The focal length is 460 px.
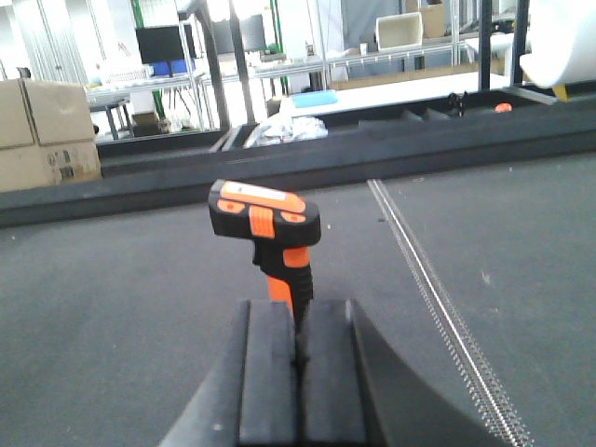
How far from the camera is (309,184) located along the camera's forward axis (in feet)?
3.161

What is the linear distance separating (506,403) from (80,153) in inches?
42.27

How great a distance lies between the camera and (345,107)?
209.6 centimetres

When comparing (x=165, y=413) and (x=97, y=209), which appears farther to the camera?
(x=97, y=209)

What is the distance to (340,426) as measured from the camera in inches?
3.06

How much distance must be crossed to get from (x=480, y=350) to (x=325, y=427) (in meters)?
0.420

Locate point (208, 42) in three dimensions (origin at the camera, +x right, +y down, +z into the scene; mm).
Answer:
(-354, -675, 1846)

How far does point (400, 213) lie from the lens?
2.559ft

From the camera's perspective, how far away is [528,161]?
0.935 m

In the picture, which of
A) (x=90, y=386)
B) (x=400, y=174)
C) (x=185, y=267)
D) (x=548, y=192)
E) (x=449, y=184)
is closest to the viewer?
(x=90, y=386)

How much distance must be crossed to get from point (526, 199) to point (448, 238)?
0.189m

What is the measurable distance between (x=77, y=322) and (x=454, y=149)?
742 mm

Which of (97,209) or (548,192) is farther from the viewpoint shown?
(97,209)

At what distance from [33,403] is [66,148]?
0.755m

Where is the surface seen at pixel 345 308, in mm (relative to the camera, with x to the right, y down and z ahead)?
(11, 23, 110)

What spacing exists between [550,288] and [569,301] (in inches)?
1.14

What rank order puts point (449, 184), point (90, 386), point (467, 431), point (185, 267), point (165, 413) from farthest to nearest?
point (449, 184), point (185, 267), point (90, 386), point (165, 413), point (467, 431)

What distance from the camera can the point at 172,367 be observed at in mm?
482

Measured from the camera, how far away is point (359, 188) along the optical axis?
3.039 ft

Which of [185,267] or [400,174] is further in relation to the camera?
[400,174]

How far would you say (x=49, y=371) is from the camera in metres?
0.505

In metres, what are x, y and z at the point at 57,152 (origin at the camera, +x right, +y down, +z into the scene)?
(-0.531, -0.133, 1.035)

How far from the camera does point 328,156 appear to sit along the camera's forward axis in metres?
0.945
